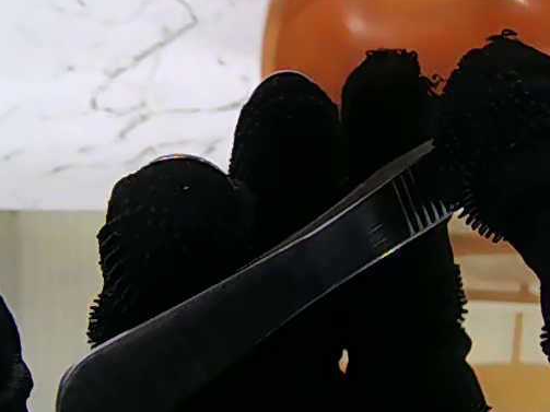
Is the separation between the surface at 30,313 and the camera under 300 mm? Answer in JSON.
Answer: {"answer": false}
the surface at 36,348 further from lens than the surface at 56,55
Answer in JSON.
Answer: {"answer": true}
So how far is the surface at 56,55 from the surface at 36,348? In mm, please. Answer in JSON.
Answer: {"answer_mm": 413}
